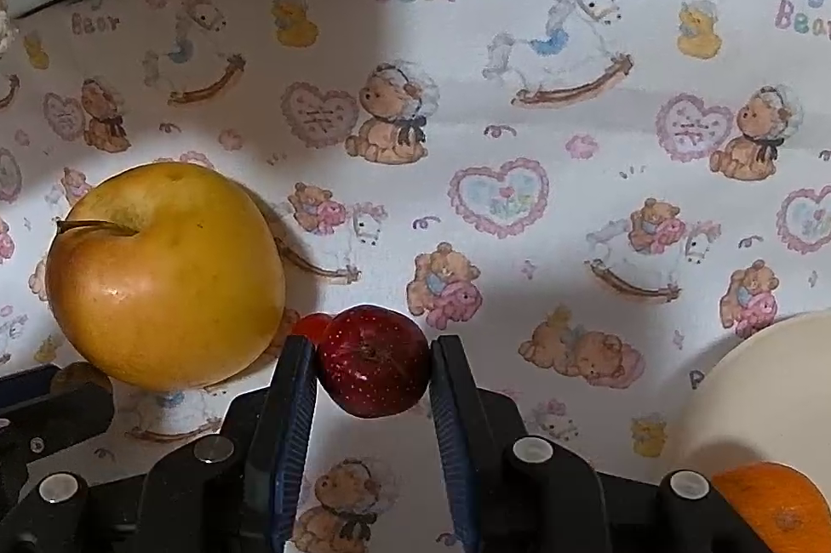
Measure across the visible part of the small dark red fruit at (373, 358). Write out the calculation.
True size ≈ 2.7 cm
Edges: (373, 305), (373, 417)
Size in the image = 417 - 305 = 112 px
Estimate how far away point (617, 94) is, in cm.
15.3
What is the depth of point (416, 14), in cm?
15.6
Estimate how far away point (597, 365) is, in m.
0.182
